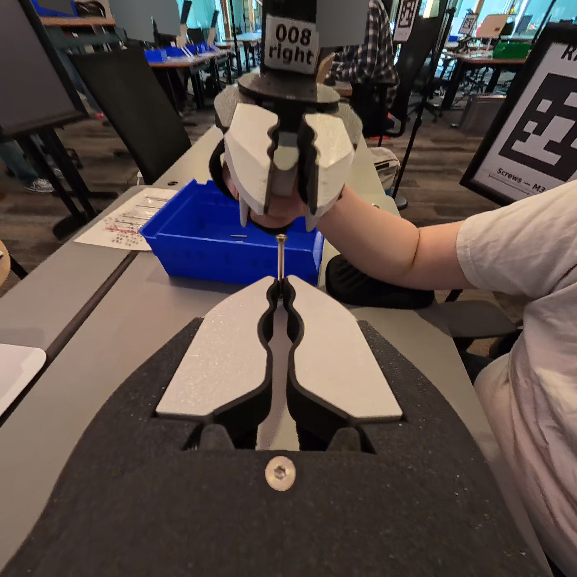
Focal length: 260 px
Answer this for the image: point x=85, y=176 closer to the camera than point x=118, y=94? Yes or no?
Answer:
No
From where the camera is, is point x=469, y=209 the more distant one compared to point x=104, y=241? Yes or no?
Answer:
Yes
Looking at this photo, would you say point x=492, y=54 is nearer to the camera than point x=94, y=238? Yes or no?
Answer:
No
Compute the norm of the vector from point x=492, y=54 to point x=118, y=94.
Answer:
Approx. 4.49m
Say how far point x=469, y=209 is from point x=398, y=51.
Answer:
Approx. 1.43m
I need the actual distance from point x=85, y=176 to point x=104, y=241, not the on-screen one.
Answer:
Approx. 2.78m
